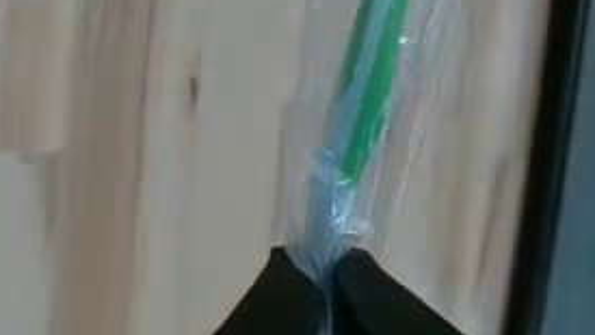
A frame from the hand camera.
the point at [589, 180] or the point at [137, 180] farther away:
point at [589, 180]
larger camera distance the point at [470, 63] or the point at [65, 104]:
point at [470, 63]
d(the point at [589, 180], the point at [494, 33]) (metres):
2.47
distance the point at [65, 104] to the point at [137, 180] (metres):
0.04
